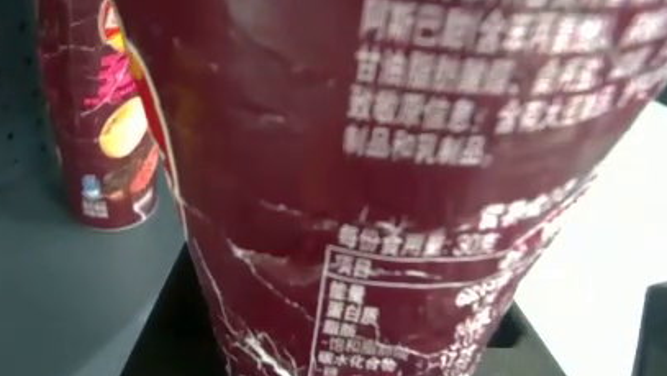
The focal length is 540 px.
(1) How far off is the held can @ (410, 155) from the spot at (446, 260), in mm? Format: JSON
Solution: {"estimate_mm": 13}
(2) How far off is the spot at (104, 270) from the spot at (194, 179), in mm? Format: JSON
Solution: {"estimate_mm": 328}
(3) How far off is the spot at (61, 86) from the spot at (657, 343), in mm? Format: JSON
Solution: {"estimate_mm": 553}
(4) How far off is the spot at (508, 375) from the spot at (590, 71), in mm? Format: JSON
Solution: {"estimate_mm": 53}
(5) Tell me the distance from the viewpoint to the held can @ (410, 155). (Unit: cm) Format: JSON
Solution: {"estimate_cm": 4.4}
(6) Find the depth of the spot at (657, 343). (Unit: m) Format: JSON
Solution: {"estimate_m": 0.531}
